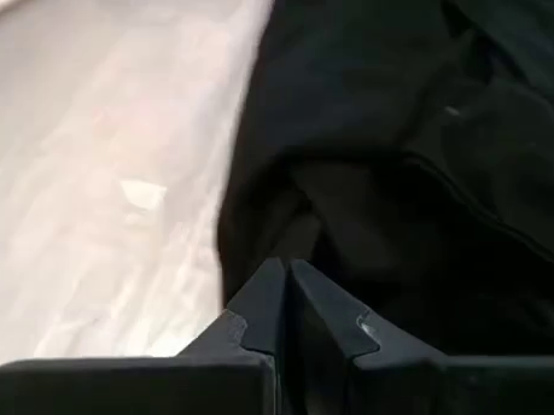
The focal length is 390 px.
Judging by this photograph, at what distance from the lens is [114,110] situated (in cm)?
25.4

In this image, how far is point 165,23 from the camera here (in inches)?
12.24

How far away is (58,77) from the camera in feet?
0.86

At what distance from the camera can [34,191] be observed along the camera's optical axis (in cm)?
21.0

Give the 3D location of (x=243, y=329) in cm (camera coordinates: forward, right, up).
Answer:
(6.6, -0.6, -2.1)

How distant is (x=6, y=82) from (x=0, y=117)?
34 millimetres

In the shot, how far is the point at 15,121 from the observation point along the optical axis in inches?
9.22

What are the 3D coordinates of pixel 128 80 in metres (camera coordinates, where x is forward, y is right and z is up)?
(0.272, -0.106, 0.091)

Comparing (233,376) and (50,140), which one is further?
(50,140)

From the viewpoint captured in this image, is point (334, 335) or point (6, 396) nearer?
point (6, 396)

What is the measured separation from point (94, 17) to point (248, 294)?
31.3cm

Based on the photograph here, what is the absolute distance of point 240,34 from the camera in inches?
12.31

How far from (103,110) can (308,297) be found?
0.743ft

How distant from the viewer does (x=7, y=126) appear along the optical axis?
23.1cm

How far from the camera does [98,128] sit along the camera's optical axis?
0.24m

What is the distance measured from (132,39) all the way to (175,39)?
0.109 ft

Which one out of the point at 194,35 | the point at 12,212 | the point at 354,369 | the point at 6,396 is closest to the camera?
the point at 6,396

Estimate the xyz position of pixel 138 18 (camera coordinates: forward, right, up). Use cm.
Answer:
(30.9, -11.3, 15.3)

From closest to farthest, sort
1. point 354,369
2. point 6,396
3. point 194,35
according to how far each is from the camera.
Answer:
point 6,396
point 354,369
point 194,35

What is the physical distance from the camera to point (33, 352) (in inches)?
6.69

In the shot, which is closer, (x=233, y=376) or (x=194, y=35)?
(x=233, y=376)

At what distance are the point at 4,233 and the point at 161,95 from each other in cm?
13.2
